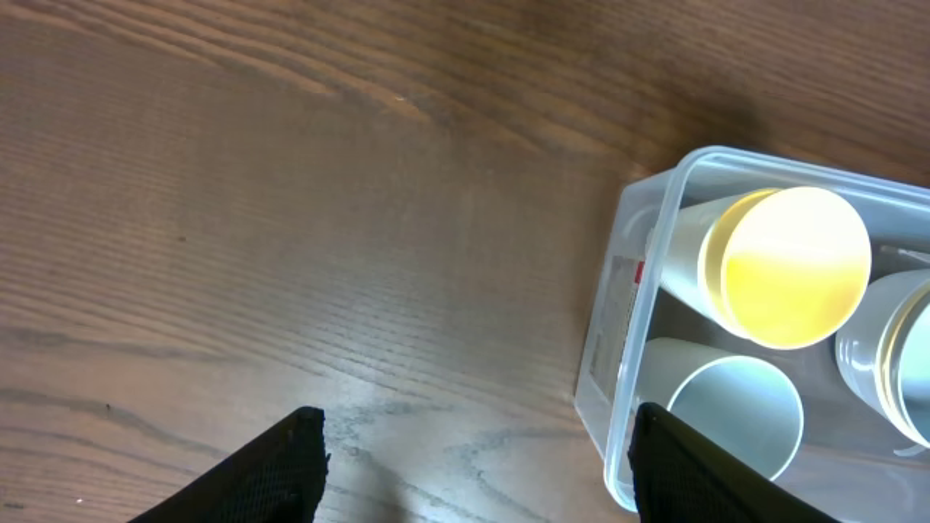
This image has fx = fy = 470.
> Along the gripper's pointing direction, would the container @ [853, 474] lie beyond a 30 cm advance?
no
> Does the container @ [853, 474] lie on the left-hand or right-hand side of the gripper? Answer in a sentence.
Compared with the jaws, the container @ [853, 474] is off to the right.
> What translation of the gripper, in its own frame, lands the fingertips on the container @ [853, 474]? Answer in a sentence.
Shift 29.2 cm to the right, 22.8 cm down and 17.8 cm forward.
